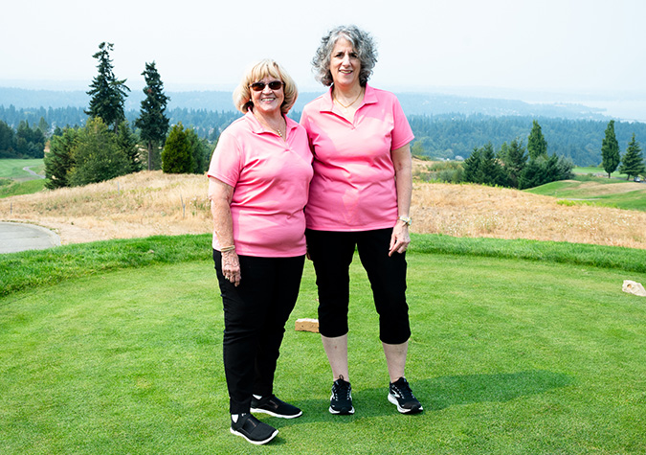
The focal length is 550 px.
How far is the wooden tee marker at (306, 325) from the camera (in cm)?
394.5
